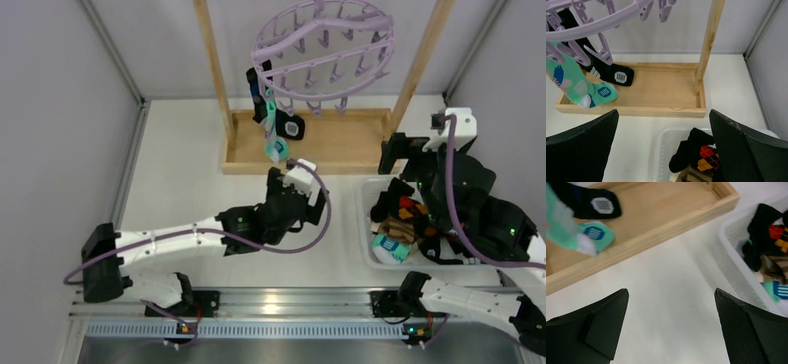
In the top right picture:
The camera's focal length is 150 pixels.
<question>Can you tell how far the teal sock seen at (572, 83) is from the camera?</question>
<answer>Depth: 41 cm.</answer>
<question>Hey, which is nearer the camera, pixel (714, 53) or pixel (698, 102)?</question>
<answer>Pixel (698, 102) is closer to the camera.</answer>
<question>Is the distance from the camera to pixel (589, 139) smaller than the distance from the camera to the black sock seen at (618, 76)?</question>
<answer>Yes.</answer>
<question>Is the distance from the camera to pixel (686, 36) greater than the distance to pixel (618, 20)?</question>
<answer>Yes.</answer>
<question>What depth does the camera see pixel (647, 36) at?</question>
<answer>About 71 cm.</answer>
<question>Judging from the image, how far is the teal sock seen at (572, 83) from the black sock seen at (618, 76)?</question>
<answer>Somewhere around 22 cm.</answer>
